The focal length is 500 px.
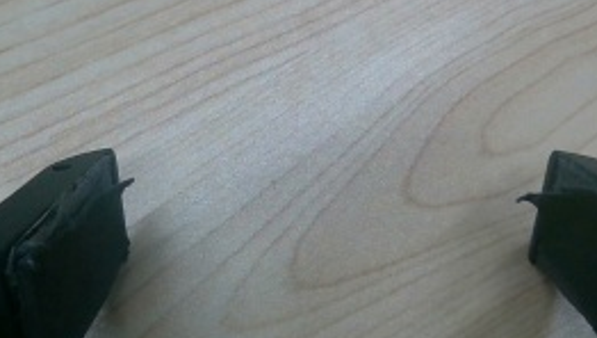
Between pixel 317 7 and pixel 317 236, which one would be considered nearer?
pixel 317 236

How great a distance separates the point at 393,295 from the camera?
10.4cm

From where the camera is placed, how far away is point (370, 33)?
0.419 ft

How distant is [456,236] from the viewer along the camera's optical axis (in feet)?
0.358

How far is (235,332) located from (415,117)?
65mm

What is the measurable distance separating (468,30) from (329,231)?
0.214 ft

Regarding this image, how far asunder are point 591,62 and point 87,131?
0.414 feet

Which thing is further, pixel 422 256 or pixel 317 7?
pixel 317 7

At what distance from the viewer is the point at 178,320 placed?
0.329 feet

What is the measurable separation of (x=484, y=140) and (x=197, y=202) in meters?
0.069

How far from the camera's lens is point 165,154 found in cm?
11.5

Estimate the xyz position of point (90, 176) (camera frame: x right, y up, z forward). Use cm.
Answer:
(-3.5, -0.1, 8.3)

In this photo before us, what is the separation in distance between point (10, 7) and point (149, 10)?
3.7 centimetres

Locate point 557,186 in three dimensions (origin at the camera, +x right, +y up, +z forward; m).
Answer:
(0.047, -0.003, 0.090)

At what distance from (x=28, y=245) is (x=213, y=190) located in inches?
1.97

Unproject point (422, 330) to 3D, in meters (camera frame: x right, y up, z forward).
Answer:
(0.026, -0.033, 0.101)

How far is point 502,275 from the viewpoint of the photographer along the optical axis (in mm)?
106

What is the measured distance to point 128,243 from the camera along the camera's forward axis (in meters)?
0.104

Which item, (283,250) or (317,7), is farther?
(317,7)

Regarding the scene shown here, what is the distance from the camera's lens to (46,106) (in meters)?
0.118

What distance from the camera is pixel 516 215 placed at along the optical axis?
0.112m
